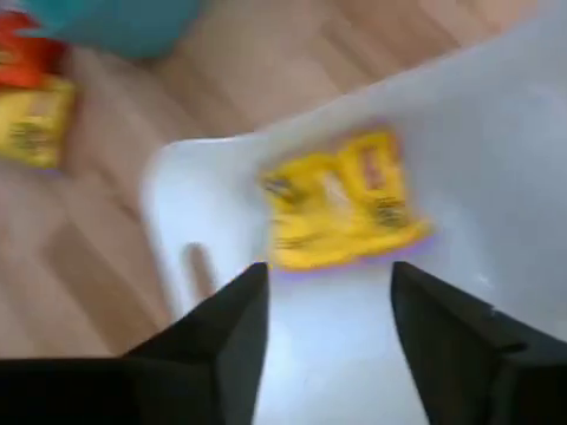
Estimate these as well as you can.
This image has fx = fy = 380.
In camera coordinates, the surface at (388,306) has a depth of 21.0cm.
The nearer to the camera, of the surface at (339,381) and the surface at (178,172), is the surface at (178,172).
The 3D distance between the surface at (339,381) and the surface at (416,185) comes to 12.0cm.
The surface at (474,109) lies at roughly 19.5cm from the camera.
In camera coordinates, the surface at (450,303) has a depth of 7.6cm.
